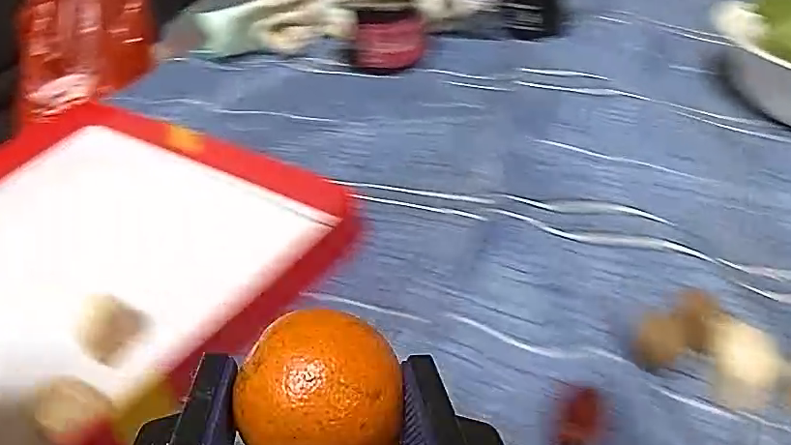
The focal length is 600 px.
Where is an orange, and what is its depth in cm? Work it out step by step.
Location: (316, 391)
Edge pixels: (233, 394), (401, 394)
Apparent size = 401 - 233 = 168 px
Actual size ≈ 3.0 cm
Depth = focal length · actual size / apparent size = 600 · 3.0 / 168 = 10.7 cm
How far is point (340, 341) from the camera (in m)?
0.104
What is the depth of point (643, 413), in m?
0.177
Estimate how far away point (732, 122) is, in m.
0.306
